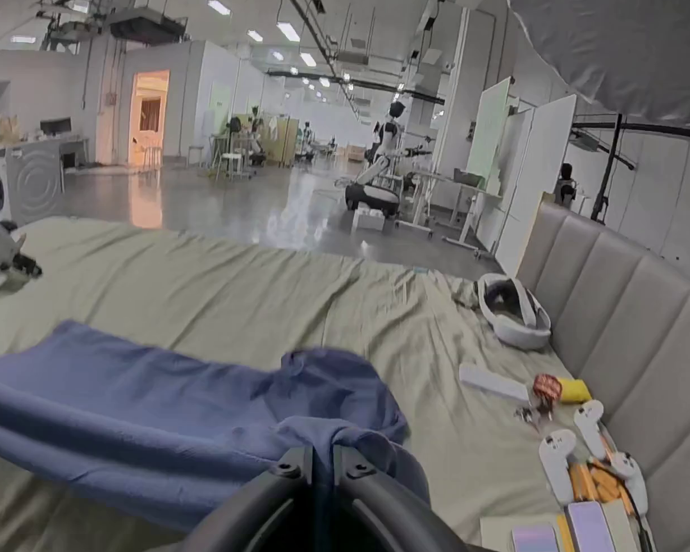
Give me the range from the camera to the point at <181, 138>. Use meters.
5.98
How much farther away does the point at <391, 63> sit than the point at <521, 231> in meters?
3.48
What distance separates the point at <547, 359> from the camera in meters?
0.68
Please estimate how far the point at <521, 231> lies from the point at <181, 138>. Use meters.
6.60
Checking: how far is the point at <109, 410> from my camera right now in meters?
0.33
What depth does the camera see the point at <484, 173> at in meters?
3.47
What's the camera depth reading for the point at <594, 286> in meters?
0.62
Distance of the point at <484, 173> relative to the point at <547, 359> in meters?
3.34
